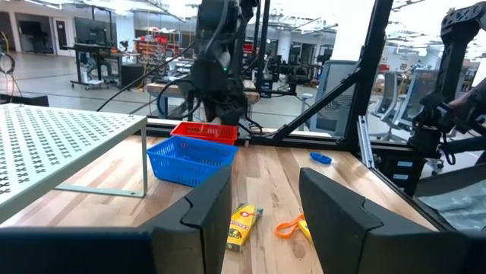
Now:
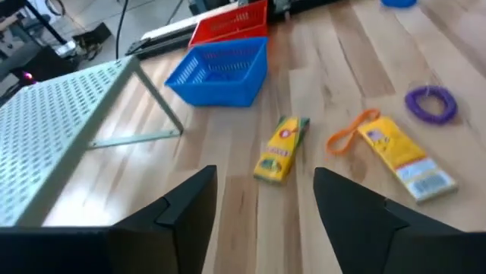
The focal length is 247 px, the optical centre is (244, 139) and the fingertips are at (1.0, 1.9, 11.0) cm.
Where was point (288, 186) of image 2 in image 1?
[244, 254]
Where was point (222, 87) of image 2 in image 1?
[198, 166]
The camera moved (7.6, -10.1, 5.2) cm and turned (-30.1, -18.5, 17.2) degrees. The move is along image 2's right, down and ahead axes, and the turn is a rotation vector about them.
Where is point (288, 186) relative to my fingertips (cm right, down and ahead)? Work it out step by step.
Match in image 1: (244, 254)
Lens distortion: small
With the camera's turn undone = (244, 254) rotated by (30.1, 18.5, -17.2) degrees = (338, 103)
Shift in y = 103 − 186 = -83 px
Pixels from centre = 103 − 139 = -36 px
Depth = (focal length × move down − pixels from centre × move ahead) / shift = (247 × (-10.1) − (-36) × 5.2) / (-83) = (-2494.7 − (-187.2)) / (-83) = -2307.5 / (-83) = 27.8 cm
Right of the camera = (x − centre x) × depth / focal length = (288 − 244) × 27.8 / 247 = 5.0 cm
Down from the camera = (y − centre y) × depth / focal length = (186 − 139) × 27.8 / 247 = 5.3 cm
From the fingertips = (right, down, depth) − fingertips = (5.0, 5.3, 27.8) − (1.0, 1.9, 11.0) = (4.0, 3.4, 16.8) cm
Between the fingers? no
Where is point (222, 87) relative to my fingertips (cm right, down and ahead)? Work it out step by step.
Match in image 1: (198, 166)
Lens distortion: small
With the camera's turn undone = (198, 166) rotated by (30.1, 18.5, -17.2) degrees = (269, 32)
Shift in y = 32 − 87 = -55 px
Pixels from centre = 32 − 139 = -107 px
Depth = (focal length × move down − pixels from centre × move ahead) / shift = (247 × (-10.1) − (-107) × 5.2) / (-55) = (-2494.7 − (-556.4)) / (-55) = -1938.3 / (-55) = 35.2 cm
Right of the camera = (x − centre x) × depth / focal length = (222 − 244) × 35.2 / 247 = -3.1 cm
Down from the camera = (y − centre y) × depth / focal length = (87 − 139) × 35.2 / 247 = -7.4 cm
From the fingertips = (right, down, depth) − fingertips = (-3.1, -7.4, 35.2) − (1.0, 1.9, 11.0) = (-4.1, -9.3, 24.2) cm
Between the fingers? no
